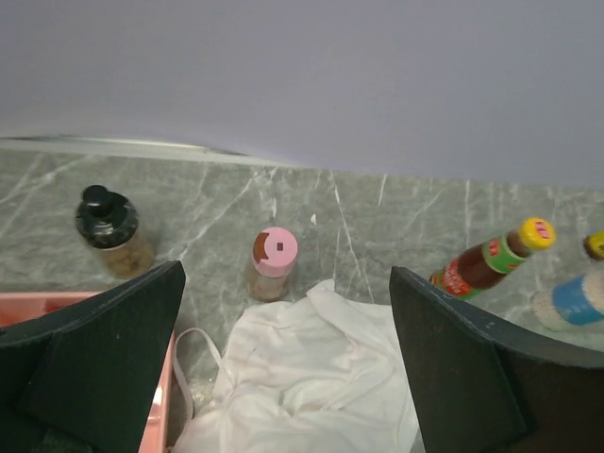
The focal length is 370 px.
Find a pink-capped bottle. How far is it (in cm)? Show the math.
Pixel: (276, 244)
Opposite edges: (251, 261), (292, 268)
Size in pixels = √((292 - 251)² + (268 - 261)²) = 42 px
Physical size ≈ 4.5 cm
Distance = focal length · physical size / size in pixels = 370 · 4.5 / 42 = 39.6 cm
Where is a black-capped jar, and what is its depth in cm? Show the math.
Pixel: (108, 222)
Opposite edges: (91, 247), (137, 214)
Size in pixels = √((137 - 91)² + (247 - 214)²) = 57 px
Physical size ≈ 5.6 cm
Distance = focal length · physical size / size in pixels = 370 · 5.6 / 57 = 36.4 cm
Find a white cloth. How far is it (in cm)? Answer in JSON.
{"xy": [311, 381], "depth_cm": 41.9}
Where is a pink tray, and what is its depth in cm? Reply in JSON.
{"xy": [20, 307], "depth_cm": 36.0}
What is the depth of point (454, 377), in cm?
8.6
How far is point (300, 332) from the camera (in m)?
0.453
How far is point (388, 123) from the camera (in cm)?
51.3
